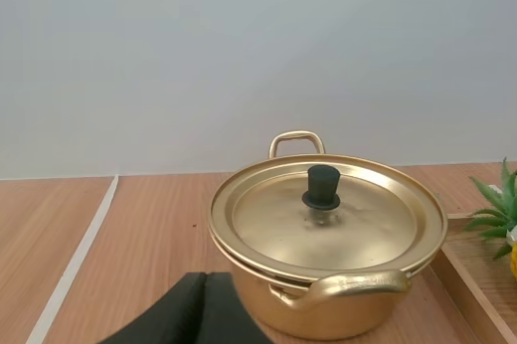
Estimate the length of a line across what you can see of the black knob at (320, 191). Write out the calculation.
Actual size ~ 3.1 cm
Edges: (320, 209), (322, 165)
Apparent size = sqrt((322 - 320)**2 + (209 - 165)**2) = 44 px
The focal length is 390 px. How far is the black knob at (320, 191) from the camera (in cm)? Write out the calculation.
Distance = focal length * actual size / apparent size = 390 * 3.1 / 44 = 27.5 cm
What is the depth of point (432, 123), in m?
0.481
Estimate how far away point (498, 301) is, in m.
0.288
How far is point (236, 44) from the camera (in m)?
0.423
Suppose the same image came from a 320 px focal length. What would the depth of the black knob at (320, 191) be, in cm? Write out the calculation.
Distance = focal length * actual size / apparent size = 320 * 3.1 / 44 = 22.5 cm
